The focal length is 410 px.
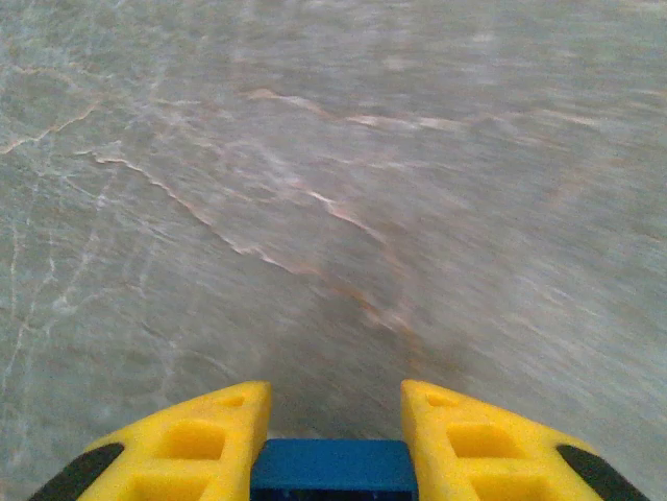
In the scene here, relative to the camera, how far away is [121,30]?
118mm

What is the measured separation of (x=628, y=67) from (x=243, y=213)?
0.109 meters

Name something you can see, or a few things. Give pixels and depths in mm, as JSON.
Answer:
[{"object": "grey table", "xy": [312, 158], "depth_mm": 111}, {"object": "small blue studded plastic brick", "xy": [334, 468], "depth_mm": 73}]

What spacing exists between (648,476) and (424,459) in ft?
0.232

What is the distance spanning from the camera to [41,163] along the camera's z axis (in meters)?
0.119

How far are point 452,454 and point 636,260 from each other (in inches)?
2.99

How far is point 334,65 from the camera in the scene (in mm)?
112

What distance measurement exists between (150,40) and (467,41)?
0.295 ft

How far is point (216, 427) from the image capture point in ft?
0.227

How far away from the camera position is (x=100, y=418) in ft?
0.372

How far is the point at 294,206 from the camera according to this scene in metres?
0.111

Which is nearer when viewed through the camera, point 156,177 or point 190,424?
point 190,424

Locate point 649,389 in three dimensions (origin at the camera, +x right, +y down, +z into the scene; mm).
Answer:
(78, 36, 101)

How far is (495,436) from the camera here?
0.071m

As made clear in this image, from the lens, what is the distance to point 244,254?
11.2cm

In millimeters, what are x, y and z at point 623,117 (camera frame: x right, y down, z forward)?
(74, -34, 104)

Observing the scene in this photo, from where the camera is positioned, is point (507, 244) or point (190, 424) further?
point (507, 244)
